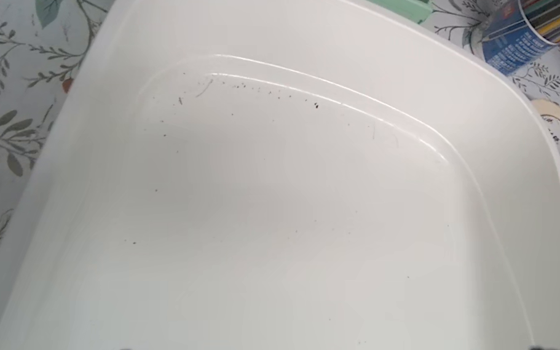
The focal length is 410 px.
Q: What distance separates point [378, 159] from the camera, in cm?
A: 34.4 centimetres
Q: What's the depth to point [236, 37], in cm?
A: 28.5 centimetres
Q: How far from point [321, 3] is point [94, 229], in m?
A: 0.191 metres
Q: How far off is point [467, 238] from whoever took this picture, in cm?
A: 35.1 centimetres
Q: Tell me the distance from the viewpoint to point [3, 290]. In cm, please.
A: 16.2 centimetres
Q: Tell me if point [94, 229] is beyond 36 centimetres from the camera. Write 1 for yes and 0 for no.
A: 0
